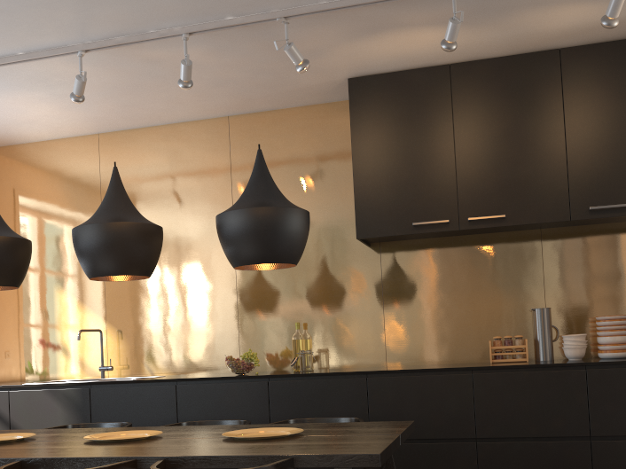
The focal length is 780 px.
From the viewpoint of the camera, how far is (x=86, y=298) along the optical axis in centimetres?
601

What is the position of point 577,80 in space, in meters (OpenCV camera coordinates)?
(1.59, -0.92, 4.90)

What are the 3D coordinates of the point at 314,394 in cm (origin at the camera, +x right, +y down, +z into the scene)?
(1, 99, 479)

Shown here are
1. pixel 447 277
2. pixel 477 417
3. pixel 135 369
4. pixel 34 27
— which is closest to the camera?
pixel 34 27

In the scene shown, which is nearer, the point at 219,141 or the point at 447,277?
the point at 447,277

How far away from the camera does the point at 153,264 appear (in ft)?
11.6

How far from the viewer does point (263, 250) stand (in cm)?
325

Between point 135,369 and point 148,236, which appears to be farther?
point 135,369

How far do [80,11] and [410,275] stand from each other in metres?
2.71

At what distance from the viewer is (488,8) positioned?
4318 mm

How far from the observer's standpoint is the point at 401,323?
543 cm

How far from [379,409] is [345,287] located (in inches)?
43.7

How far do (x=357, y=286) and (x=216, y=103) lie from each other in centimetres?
162

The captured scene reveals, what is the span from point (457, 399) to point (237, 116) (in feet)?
8.74

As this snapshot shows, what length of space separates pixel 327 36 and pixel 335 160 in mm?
1271

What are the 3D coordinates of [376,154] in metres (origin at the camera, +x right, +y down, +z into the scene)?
(0.40, -0.51, 5.13)

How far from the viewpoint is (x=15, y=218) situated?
20.5 ft

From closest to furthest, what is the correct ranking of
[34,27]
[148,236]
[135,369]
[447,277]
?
[148,236]
[34,27]
[447,277]
[135,369]

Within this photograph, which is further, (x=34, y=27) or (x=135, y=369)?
(x=135, y=369)

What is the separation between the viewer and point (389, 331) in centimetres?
544

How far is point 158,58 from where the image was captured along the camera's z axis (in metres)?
4.72

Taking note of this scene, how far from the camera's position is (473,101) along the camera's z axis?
198 inches

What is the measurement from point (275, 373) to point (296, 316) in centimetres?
65
